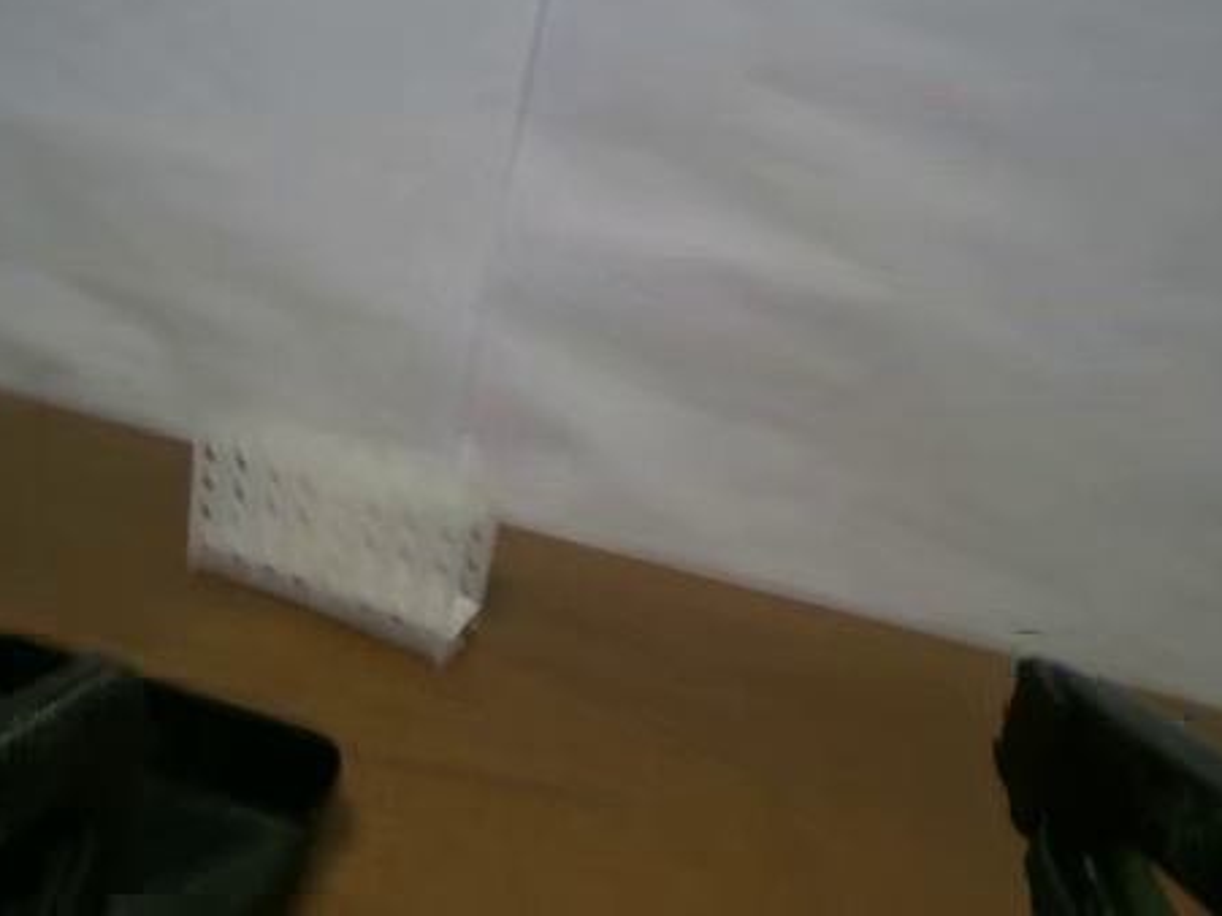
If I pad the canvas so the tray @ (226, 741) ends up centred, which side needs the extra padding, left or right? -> Left
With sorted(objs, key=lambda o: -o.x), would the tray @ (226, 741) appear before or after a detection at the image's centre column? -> After
